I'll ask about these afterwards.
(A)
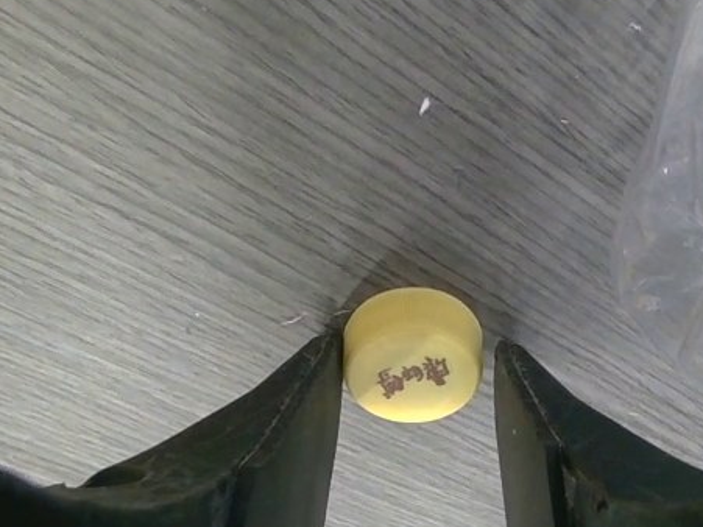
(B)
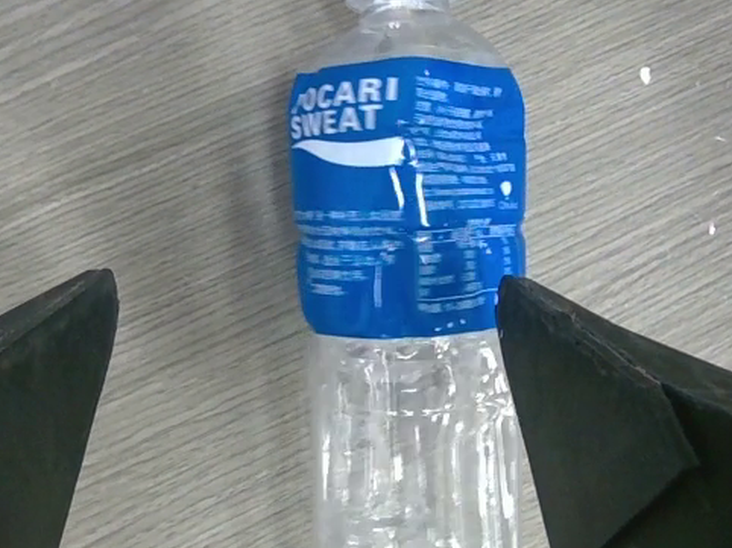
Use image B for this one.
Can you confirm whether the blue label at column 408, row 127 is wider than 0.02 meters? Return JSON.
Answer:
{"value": true}
